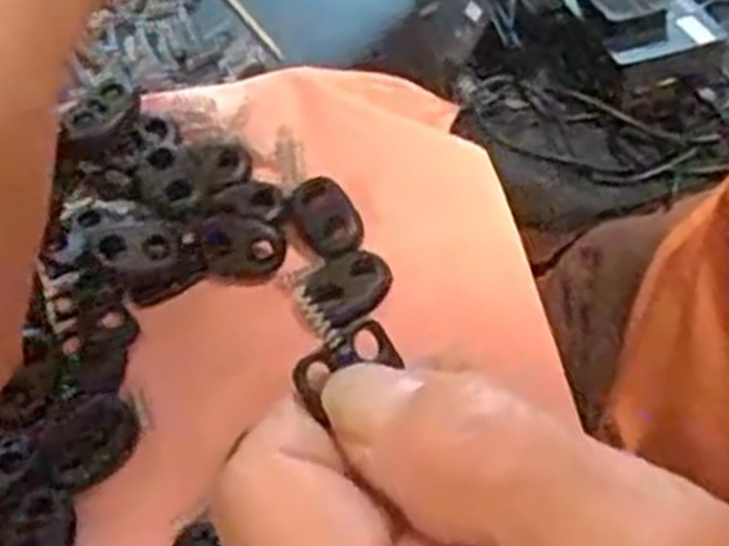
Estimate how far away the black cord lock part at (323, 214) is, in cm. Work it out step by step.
Opposite edges: (302, 182), (353, 252)
Physical span: about 2.1 cm
Span in the image = sqrt((353 - 302)^2 + (252 - 182)^2) = 87 px
Focal length: about 1080 px
Depth = focal length * physical span / span in the image = 1080 * 2.1 / 87 = 26.1 cm
